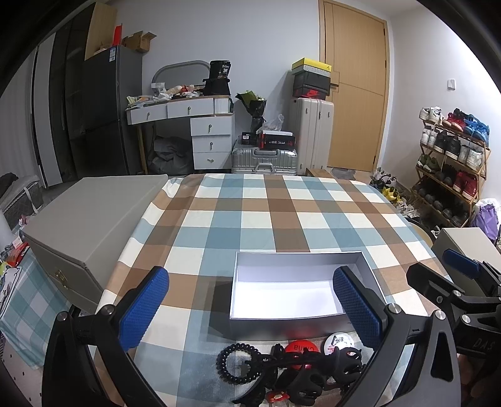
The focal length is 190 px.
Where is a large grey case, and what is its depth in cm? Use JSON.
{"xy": [247, 158], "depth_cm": 130.9}
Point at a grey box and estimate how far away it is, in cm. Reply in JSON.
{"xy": [284, 297], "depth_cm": 25.2}
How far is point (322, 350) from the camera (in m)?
0.179
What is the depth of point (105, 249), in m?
0.271
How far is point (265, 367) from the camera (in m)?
0.161
